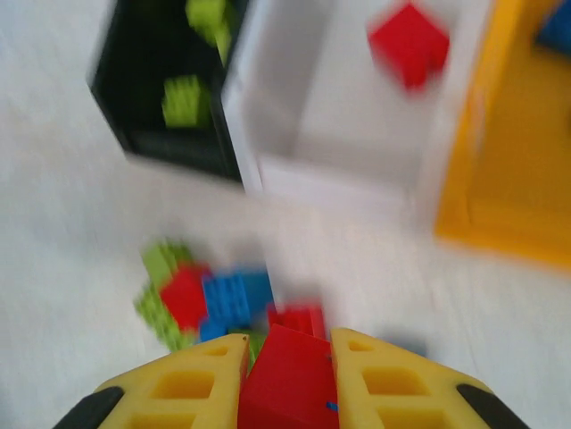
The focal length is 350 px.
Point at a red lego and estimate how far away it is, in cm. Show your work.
Position in the image: (407, 42)
Edges: (383, 22), (439, 72)
Size in the image = sqrt((439 - 383)^2 + (72 - 22)^2) = 75 px
True size ≈ 4.6 cm
Distance = focal length * true size / size in the image = 350 * 4.6 / 75 = 21.5 cm
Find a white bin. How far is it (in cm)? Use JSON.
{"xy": [327, 131], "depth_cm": 25.0}
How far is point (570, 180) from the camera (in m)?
0.19
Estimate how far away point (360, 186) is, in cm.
19.3
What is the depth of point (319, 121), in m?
0.25
